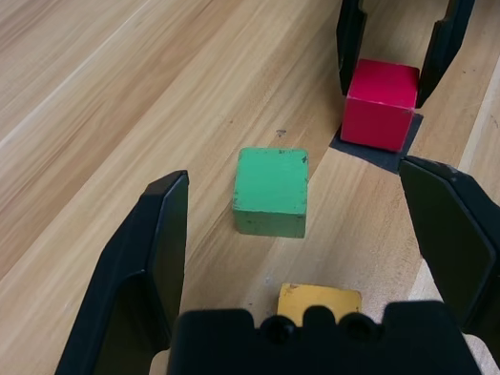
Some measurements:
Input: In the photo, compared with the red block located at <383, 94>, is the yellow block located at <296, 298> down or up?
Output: Down
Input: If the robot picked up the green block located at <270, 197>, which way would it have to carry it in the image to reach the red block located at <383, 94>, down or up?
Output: Up
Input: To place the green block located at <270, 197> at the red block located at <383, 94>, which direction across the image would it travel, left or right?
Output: Right
